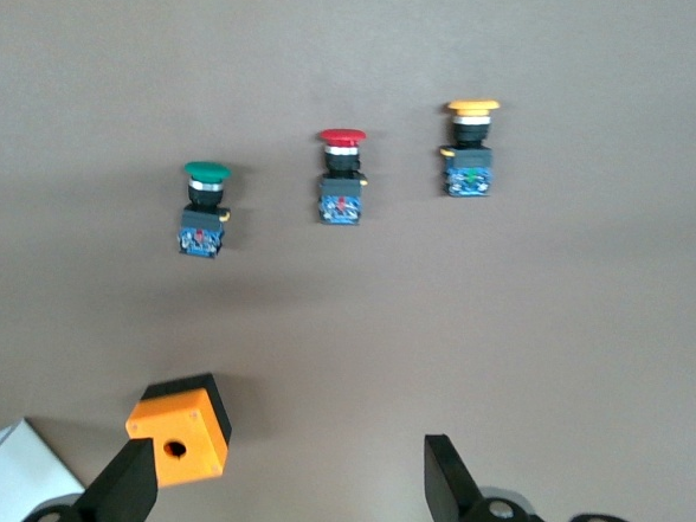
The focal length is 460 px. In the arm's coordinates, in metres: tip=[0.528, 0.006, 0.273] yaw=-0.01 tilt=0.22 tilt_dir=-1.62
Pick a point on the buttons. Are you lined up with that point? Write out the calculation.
Buttons: pixel (341, 181)
Where the gripper would land: (307, 244)
Gap right in the picture ≈ 0.030 m
Gap up in the picture ≈ 0.060 m
Picture right, in the arm's axes = (cos(yaw), sin(yaw)) = (cos(-0.01), sin(-0.01)) = (1.000, -0.010)
Picture up, in the arm's axes = (-sin(yaw), cos(yaw)) = (0.010, 1.000)
Move = gap right × picture right + gap up × picture up = 0.030 × (1.000, -0.010) + 0.060 × (0.010, 1.000) = (0.031, 0.060) m
Goal = tip + move = (0.528, 0.006) + (0.031, 0.060) = (0.559, 0.066) m
Length of the move = √(0.031² + 0.060²) = 0.068 m
Lined up (within 0.02 m)? 0.068 ≥ 0.02, so no
